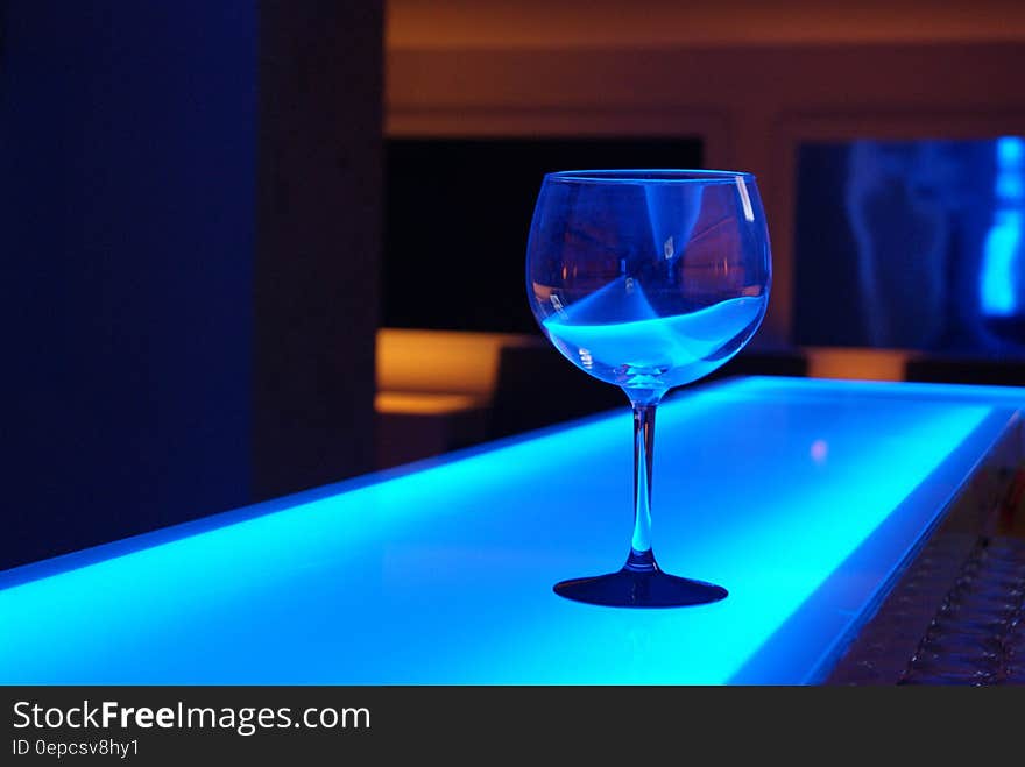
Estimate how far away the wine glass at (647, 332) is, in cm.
63.5
